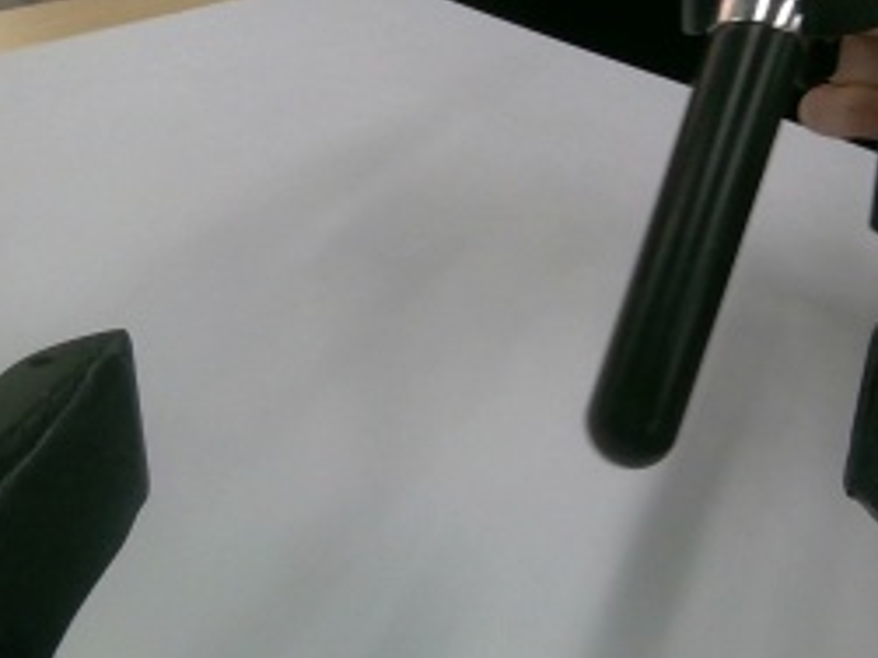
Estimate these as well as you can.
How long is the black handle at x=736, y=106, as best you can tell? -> It comes to about 3.0 inches.
